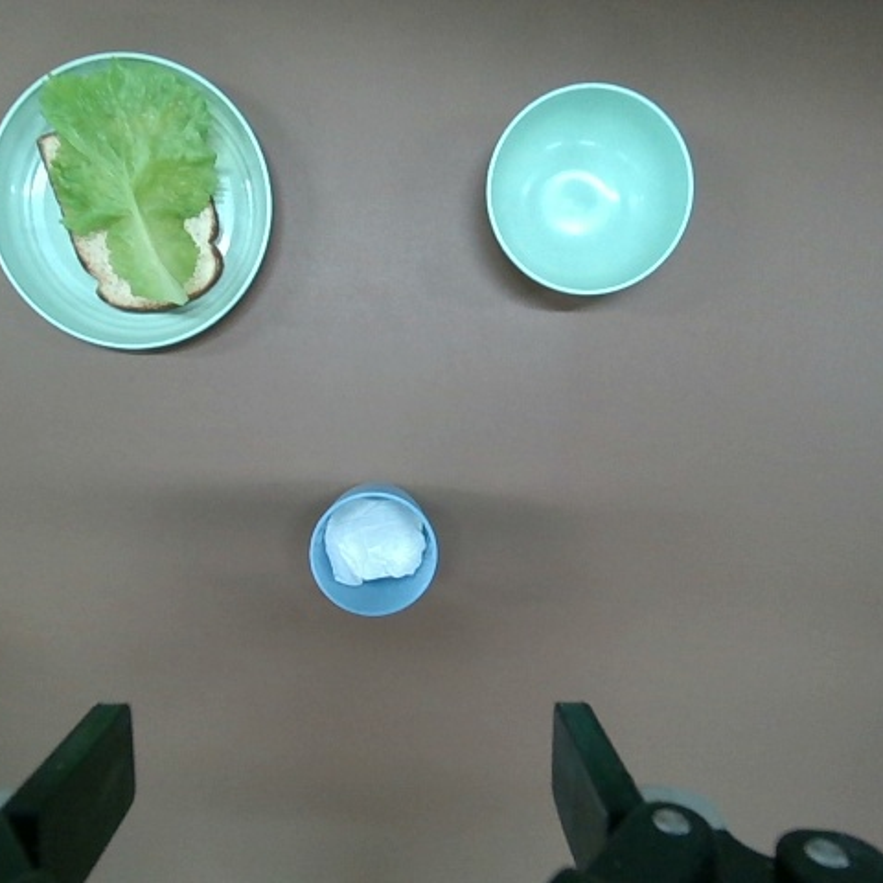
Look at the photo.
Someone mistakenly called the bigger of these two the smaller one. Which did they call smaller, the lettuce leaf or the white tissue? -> the lettuce leaf
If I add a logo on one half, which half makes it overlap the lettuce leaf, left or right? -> left
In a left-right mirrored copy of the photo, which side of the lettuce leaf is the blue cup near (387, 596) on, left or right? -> left
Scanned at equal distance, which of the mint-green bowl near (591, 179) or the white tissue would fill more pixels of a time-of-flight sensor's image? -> the mint-green bowl
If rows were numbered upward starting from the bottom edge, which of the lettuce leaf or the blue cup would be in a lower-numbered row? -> the blue cup
